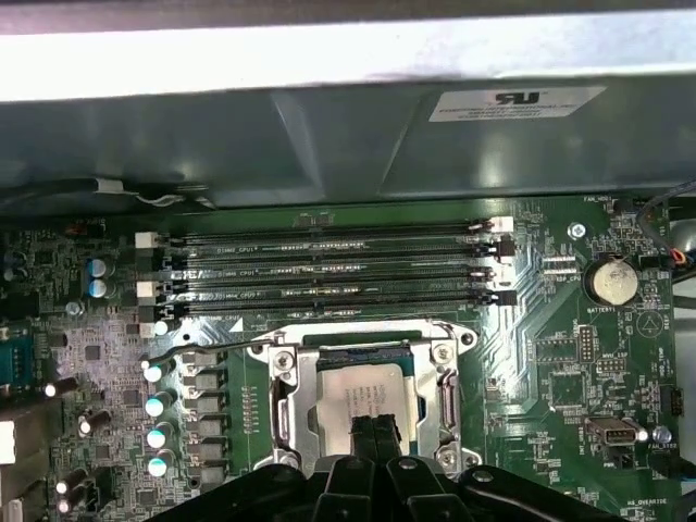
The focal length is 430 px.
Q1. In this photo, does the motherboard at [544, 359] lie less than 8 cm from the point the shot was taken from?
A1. no

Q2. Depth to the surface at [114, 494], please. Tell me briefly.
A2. Around 19.5 cm.

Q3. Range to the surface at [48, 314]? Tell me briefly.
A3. 19.5 cm.

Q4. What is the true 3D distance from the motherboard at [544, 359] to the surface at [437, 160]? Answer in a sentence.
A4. I get 11.9 cm.

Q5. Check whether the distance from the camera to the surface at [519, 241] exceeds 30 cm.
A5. no

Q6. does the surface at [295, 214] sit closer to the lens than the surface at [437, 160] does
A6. no

